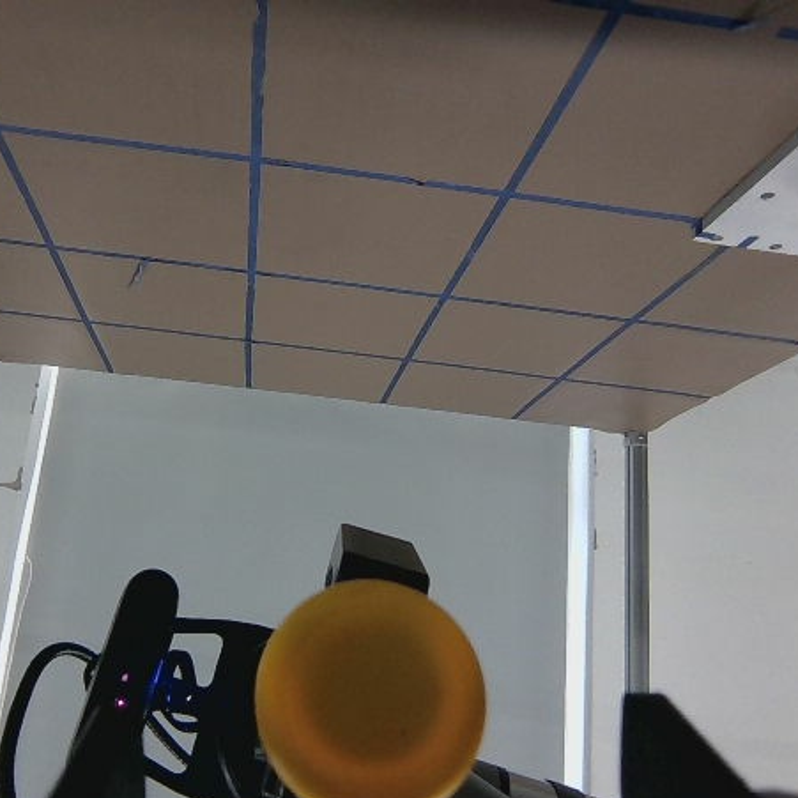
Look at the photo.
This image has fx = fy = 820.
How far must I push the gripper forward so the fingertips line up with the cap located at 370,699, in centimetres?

Estimated 0.6 centimetres.

